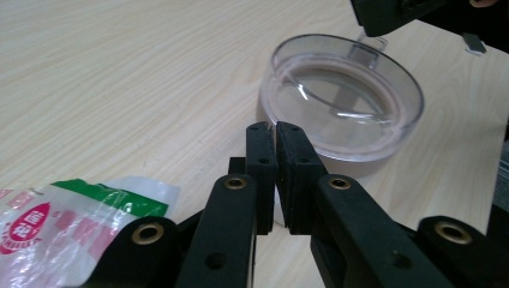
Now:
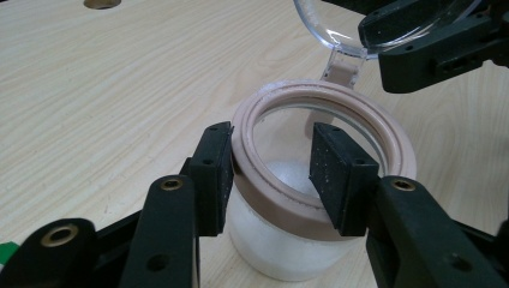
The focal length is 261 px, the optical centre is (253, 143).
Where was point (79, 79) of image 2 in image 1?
[115, 56]
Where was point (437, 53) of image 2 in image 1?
moved
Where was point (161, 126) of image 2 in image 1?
[188, 98]
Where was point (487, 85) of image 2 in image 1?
[491, 73]
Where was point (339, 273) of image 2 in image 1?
hidden
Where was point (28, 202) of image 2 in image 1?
[80, 155]
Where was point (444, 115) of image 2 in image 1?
[446, 98]
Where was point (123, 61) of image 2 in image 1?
[152, 42]
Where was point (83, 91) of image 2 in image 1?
[119, 67]
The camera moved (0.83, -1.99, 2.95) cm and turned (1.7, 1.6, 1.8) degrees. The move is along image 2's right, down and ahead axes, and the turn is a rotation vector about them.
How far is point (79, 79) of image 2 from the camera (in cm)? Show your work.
In image 1: (115, 56)
Lens distortion: small
With the camera's turn undone = (115, 56) rotated by (-1.7, -1.6, -1.8) degrees = (104, 68)
Shift in x = 104 - 79 = 25 px
Pixels from centre = 104 - 253 = -149 px
Depth = (focal length · move right - pixels from centre · move ahead) / shift = (261 · 0.83 - (-149) · 2.95) / 25 = (216.63 - (-439.55)) / 25 = 656.18 / 25 = 26.2 cm
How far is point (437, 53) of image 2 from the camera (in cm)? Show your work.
In image 1: it moved, so can't triangulate
Depth by eye ≈ 10.6 cm
